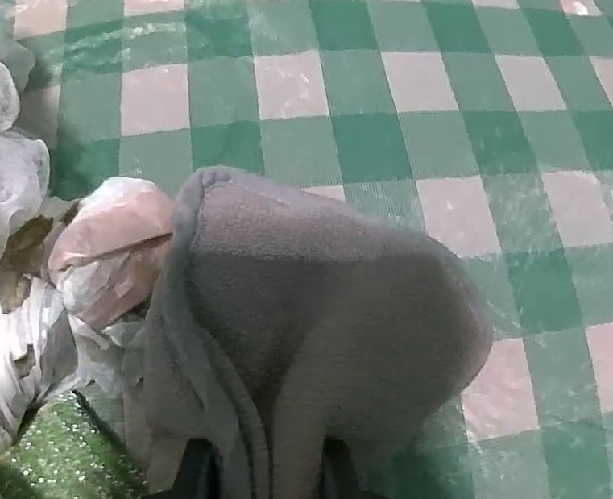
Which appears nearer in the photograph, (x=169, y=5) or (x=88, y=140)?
(x=88, y=140)

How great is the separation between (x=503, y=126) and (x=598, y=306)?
0.289 ft

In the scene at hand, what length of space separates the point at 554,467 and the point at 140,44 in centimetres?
24.5

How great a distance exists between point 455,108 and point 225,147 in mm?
102

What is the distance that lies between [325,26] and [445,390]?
173 millimetres

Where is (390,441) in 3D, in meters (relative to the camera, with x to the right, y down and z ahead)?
(0.023, 0.050, 0.123)

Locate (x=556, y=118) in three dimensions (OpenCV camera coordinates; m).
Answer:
(0.119, -0.066, 0.211)

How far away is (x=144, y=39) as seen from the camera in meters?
0.209

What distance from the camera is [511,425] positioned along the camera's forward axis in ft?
0.518

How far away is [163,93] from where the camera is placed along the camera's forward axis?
20.2 centimetres

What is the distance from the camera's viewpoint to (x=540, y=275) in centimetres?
18.2

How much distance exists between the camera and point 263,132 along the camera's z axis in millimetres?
200

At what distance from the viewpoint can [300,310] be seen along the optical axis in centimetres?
12.6

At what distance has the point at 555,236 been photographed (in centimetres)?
18.9

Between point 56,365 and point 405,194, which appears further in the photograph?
point 405,194

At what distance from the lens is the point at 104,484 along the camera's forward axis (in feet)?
0.430

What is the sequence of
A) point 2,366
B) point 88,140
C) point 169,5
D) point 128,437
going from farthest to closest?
point 169,5 > point 88,140 > point 128,437 > point 2,366

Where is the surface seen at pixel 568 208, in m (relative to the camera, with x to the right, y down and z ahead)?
(0.113, -0.021, 0.194)

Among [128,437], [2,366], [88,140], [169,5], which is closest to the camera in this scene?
[2,366]

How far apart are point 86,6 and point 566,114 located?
0.236 metres

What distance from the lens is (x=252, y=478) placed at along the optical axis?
0.340 feet

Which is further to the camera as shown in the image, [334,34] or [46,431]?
[334,34]
